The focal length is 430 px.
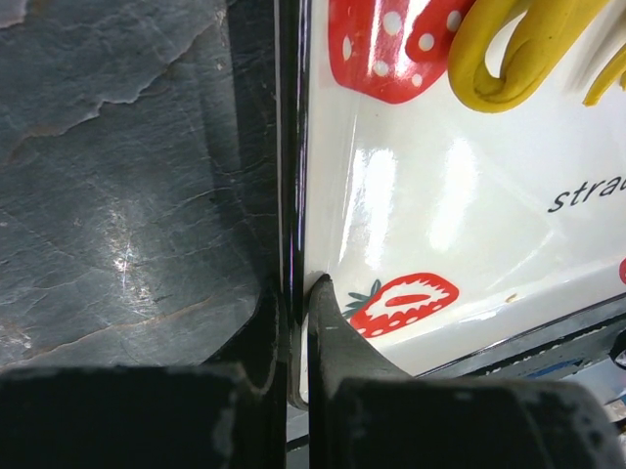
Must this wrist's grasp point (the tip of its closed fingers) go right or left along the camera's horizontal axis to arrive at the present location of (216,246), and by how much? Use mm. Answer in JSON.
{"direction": "left", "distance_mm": 24}

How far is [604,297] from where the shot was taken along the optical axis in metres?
0.313

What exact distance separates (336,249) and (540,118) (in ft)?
0.258

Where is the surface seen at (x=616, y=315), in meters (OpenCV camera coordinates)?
(0.269, 0.072, 0.377)

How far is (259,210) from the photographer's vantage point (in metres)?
0.122

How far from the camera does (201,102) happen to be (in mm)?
92

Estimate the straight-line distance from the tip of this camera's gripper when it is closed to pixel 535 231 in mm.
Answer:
116

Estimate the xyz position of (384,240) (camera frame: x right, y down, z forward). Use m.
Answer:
(0.026, 0.002, 0.153)

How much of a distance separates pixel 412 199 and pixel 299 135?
0.054 m

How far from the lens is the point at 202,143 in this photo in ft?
0.325

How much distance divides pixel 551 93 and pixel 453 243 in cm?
6.6

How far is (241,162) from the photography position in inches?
4.22

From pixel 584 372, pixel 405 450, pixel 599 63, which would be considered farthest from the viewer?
pixel 584 372

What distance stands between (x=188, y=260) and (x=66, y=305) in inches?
1.43

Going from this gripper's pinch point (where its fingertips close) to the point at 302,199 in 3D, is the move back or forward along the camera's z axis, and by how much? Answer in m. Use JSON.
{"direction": "back", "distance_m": 0.028}

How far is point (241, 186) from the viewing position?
113 mm

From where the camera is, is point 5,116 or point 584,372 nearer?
point 5,116

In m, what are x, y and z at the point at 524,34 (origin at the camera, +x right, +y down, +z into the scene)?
(0.045, -0.042, 0.089)

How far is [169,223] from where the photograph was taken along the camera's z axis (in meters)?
0.112

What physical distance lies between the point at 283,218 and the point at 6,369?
0.098 m

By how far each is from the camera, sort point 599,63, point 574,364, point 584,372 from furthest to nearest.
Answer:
point 584,372, point 574,364, point 599,63

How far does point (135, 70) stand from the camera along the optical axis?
82 mm

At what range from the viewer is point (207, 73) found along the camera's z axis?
0.088 m

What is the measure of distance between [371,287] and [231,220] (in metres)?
0.075

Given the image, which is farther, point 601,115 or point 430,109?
point 601,115

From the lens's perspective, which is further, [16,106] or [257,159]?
[257,159]

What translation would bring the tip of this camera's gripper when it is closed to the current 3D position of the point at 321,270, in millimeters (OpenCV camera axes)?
(7, -6, 1)
